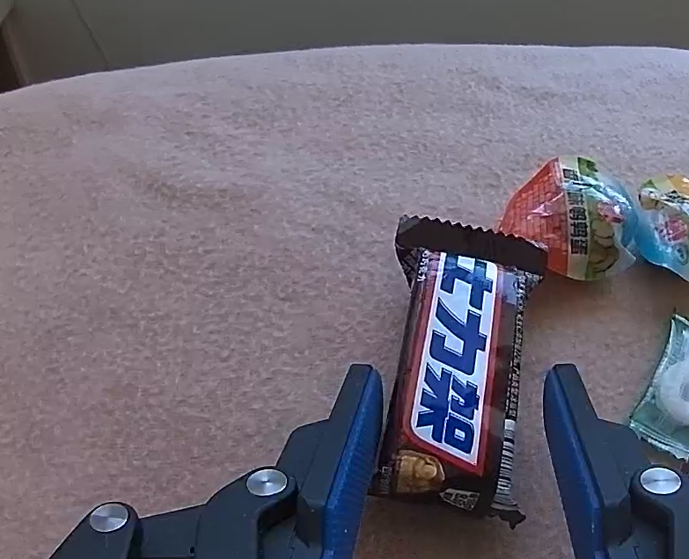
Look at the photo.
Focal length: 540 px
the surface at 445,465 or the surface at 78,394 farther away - The surface at 78,394.
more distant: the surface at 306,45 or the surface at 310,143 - The surface at 306,45.
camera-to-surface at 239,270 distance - 0.15 meters.
